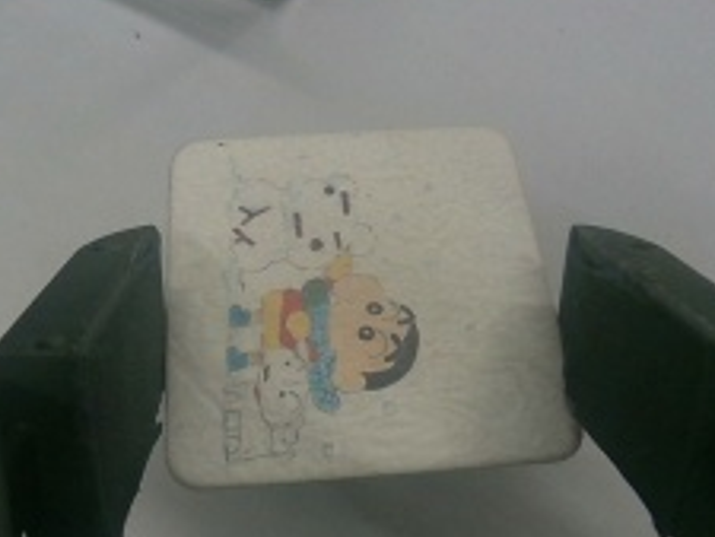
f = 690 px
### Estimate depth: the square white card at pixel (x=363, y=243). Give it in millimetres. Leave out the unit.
95

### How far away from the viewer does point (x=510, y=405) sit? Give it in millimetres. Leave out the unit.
89

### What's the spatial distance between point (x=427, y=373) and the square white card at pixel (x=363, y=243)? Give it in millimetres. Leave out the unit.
20

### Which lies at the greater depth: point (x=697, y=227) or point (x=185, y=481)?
point (x=697, y=227)

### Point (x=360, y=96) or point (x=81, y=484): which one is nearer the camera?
point (x=81, y=484)

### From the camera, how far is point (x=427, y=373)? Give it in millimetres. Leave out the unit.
89

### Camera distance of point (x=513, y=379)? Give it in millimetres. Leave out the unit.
90

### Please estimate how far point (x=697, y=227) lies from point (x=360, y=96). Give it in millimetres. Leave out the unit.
81

